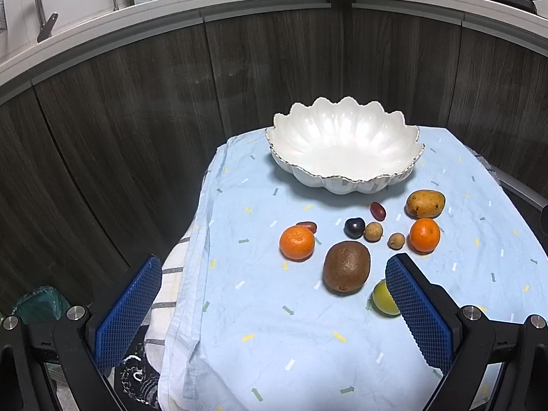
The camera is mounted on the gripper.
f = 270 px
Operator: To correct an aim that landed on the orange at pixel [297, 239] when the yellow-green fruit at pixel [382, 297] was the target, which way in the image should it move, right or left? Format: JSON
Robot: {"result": "right"}
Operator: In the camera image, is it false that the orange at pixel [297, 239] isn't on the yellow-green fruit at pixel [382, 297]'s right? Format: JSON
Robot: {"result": "no"}
